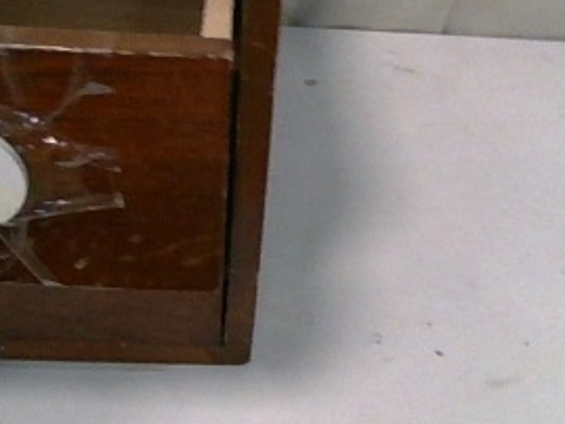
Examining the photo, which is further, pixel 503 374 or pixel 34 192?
pixel 503 374

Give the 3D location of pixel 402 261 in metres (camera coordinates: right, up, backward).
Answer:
(0.064, -0.026, -0.454)

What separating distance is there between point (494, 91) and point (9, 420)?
1.333 ft

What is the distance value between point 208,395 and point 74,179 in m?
0.170

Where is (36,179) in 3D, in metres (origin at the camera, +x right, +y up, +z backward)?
(-0.067, 0.009, -0.226)

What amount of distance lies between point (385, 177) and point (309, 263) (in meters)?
0.097

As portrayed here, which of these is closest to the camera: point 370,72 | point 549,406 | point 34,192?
point 34,192

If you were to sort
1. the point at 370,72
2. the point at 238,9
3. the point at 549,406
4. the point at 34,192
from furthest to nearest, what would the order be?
the point at 370,72
the point at 549,406
the point at 238,9
the point at 34,192

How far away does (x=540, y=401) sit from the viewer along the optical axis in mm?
385

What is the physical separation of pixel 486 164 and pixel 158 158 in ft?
1.142

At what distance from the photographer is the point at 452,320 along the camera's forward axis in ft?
1.385

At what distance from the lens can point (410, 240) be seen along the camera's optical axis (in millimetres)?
469

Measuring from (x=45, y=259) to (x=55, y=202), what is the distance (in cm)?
2.4

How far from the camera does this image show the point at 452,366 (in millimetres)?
397

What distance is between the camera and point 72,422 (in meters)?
0.354

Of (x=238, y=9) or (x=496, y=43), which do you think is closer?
(x=238, y=9)

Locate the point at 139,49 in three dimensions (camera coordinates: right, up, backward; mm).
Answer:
(-36, 41, -207)

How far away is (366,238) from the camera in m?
0.468

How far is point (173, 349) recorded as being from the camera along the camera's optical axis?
374mm

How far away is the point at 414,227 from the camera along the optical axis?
47.8 centimetres

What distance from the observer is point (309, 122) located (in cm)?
55.4

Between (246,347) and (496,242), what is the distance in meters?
0.171

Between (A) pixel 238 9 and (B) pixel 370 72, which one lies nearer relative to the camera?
(A) pixel 238 9
